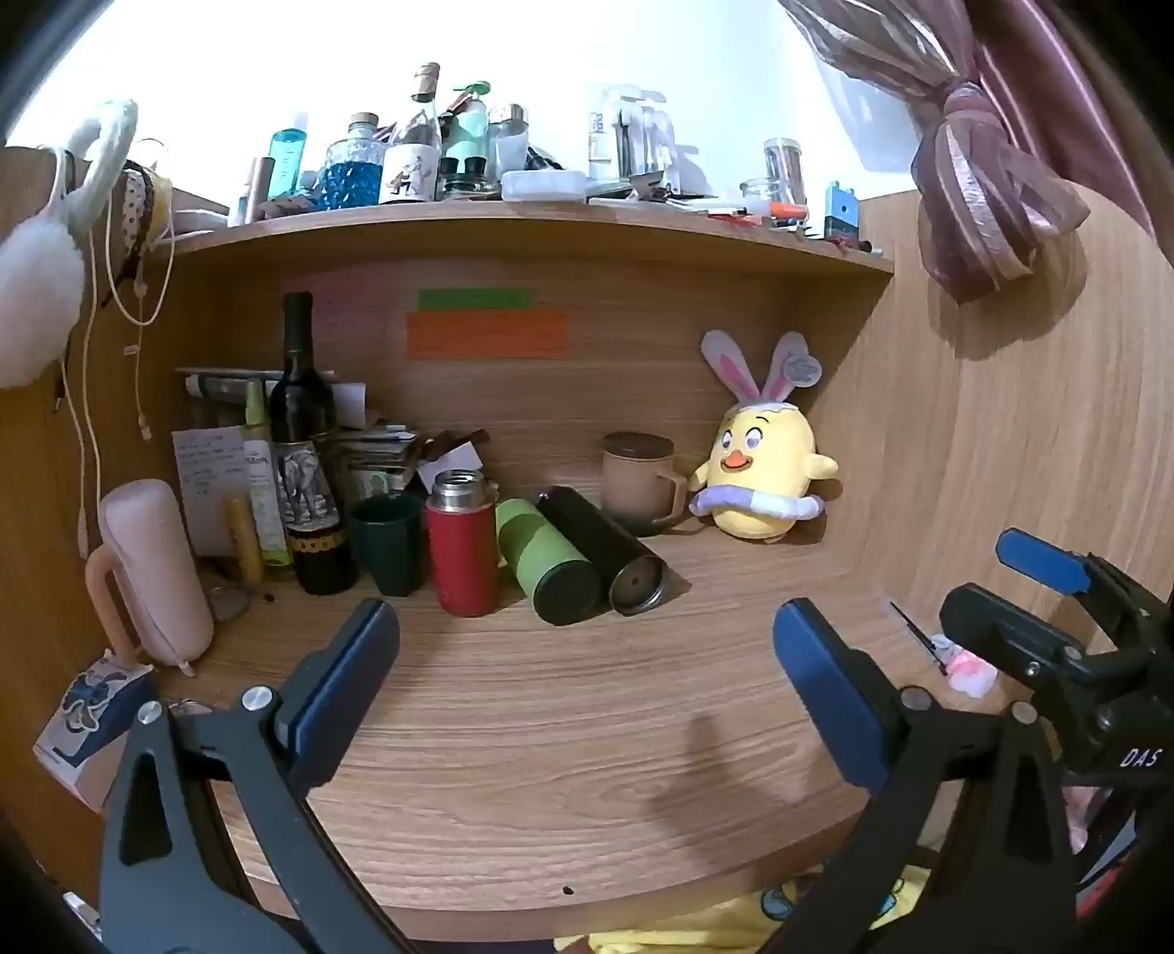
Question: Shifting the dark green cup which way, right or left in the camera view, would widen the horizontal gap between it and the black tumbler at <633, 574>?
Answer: left

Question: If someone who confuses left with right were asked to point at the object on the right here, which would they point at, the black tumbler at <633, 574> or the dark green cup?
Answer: the dark green cup

